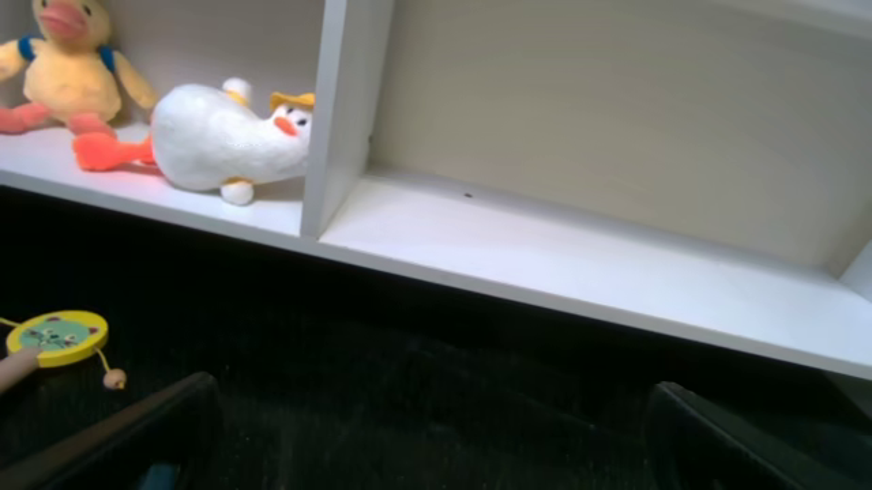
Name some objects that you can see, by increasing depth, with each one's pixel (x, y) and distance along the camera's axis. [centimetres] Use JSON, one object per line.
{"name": "yellow rattle drum", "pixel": [67, 338], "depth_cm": 28.5}
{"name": "white plush duck", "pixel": [203, 138], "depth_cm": 30.6}
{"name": "white shelf", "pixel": [42, 161], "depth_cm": 31.4}
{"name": "yellow plush duck", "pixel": [71, 71], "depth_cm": 36.4}
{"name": "white shelf", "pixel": [556, 259], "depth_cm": 37.3}

